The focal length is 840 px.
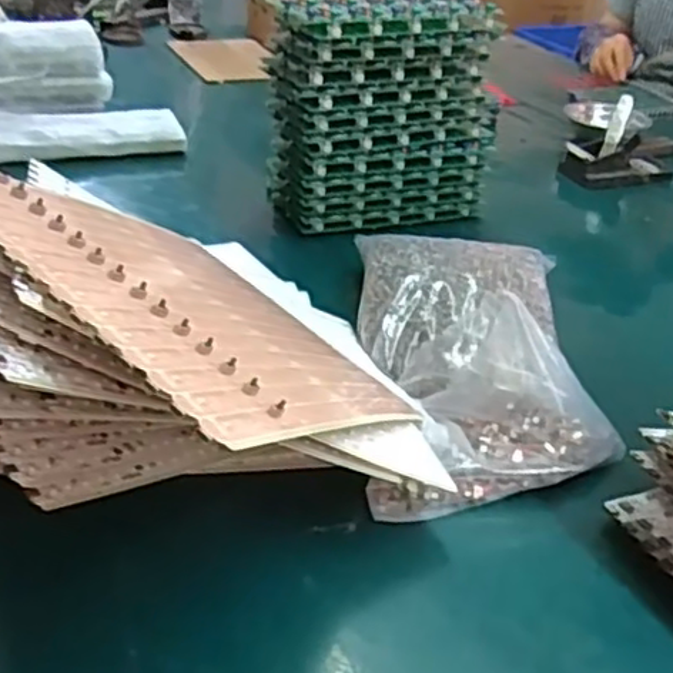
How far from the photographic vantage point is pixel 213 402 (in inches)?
15.50

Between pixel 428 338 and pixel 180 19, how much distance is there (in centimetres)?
126.9

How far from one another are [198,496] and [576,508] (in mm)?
265

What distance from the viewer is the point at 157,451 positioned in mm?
546

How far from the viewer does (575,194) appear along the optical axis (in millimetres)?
1179

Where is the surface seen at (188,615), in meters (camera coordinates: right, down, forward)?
(-0.083, 0.158, 0.485)

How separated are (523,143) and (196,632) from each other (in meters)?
1.07

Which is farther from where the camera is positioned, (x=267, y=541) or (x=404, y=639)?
(x=267, y=541)

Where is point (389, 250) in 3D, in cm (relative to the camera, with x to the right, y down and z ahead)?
(5.0, -8.1, 78.1)

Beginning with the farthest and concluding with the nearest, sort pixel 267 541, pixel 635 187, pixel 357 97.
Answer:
pixel 635 187
pixel 357 97
pixel 267 541

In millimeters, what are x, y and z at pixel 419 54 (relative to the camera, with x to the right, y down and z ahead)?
(88, -295, 871)

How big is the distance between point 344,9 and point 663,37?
3.725ft

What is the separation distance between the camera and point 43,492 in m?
0.50

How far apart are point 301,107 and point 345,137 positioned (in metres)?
0.06

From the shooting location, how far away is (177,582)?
1.653 feet

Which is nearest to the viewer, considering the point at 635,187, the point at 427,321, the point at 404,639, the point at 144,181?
the point at 404,639

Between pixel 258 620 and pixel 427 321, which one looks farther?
pixel 427 321

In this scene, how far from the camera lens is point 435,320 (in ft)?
2.25

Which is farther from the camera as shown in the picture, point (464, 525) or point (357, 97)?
point (357, 97)

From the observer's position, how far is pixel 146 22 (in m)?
1.67

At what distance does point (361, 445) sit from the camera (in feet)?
1.67

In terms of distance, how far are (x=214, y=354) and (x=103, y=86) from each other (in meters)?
0.90

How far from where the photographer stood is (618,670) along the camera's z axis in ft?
1.53
